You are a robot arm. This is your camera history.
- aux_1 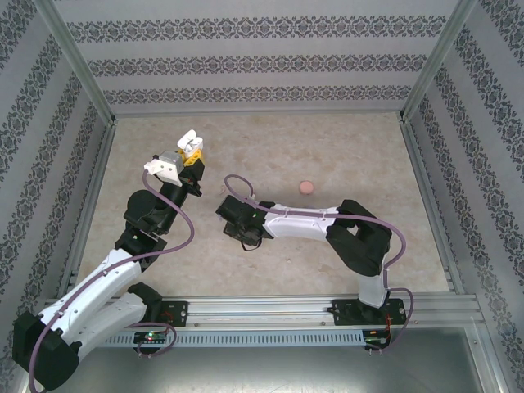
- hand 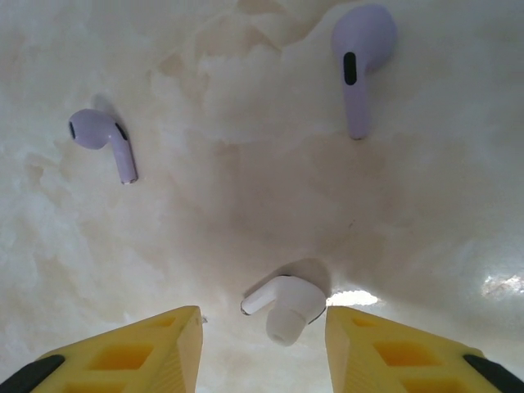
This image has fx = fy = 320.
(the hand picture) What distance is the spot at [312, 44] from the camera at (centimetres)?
9.5 centimetres

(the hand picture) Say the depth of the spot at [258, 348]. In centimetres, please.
12.9 centimetres

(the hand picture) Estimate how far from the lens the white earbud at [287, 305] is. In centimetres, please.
10.9 centimetres

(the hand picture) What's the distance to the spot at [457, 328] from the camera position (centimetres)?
9.7 centimetres

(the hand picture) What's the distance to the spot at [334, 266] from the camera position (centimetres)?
10.8 centimetres

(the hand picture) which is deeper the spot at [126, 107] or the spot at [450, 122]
the spot at [126, 107]

